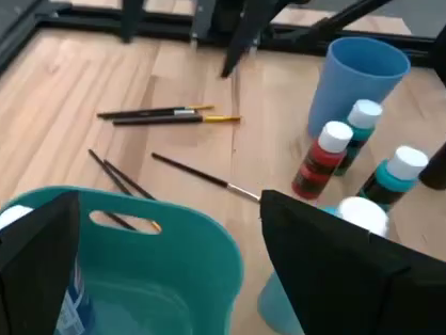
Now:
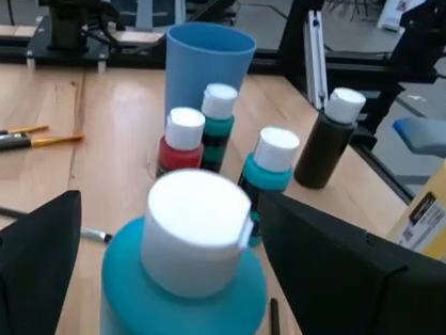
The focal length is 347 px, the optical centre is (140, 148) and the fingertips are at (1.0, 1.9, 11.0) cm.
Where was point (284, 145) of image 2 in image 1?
[415, 163]
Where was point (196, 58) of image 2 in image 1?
[352, 78]
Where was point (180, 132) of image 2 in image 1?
[332, 141]
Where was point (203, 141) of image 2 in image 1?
[347, 146]
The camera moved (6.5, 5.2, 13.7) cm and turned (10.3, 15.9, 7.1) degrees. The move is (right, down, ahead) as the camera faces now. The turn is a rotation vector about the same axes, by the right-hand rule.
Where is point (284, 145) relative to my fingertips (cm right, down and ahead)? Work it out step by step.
Same point in image 1: (415, 163)
Lens distortion: small
Without the rotation = (415, 163) rotated by (-10.3, -15.9, -7.1) degrees = (290, 195)
Disparity in y = 195 - 145 = 50 px
Pixels from centre = 195 - 148 = 47 px
Depth = (focal length * move down - pixels from centre * move ahead) / disparity = (347 * 5.2 - 47 * 13.7) / 50 = (1804.4 - 643.9) / 50 = 1160.5 / 50 = 23.2 cm
Right of the camera = (x - centre x) * depth / focal length = (284 - 140) * 23.2 / 347 = 9.6 cm
Down from the camera = (y - centre y) * depth / focal length = (145 - 148) * 23.2 / 347 = -0.2 cm
From the fingertips = (right, down, depth) - fingertips = (9.6, -0.2, 23.2) - (1.0, 1.9, 11.0) = (8.6, -2.1, 12.2) cm
If I closed now, would that point be between the fingertips? no
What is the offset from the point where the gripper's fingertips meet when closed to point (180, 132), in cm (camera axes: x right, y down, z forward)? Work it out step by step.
Same point in image 1: (332, 141)
Lens distortion: small
Without the rotation = (332, 141) rotated by (-10.3, -15.9, -7.1) degrees = (223, 186)
Disparity in y = 186 - 132 = 54 px
Pixels from centre = 186 - 148 = 38 px
Depth = (focal length * move down - pixels from centre * move ahead) / disparity = (347 * 5.2 - 38 * 13.7) / 54 = (1804.4 - 520.6) / 54 = 1283.8 / 54 = 23.8 cm
Right of the camera = (x - centre x) * depth / focal length = (180 - 140) * 23.8 / 347 = 2.7 cm
Down from the camera = (y - centre y) * depth / focal length = (132 - 148) * 23.8 / 347 = -1.1 cm
From the fingertips = (right, down, depth) - fingertips = (2.7, -1.1, 23.8) - (1.0, 1.9, 11.0) = (1.7, -3.0, 12.8) cm
If I closed now, would that point be between the fingertips? no
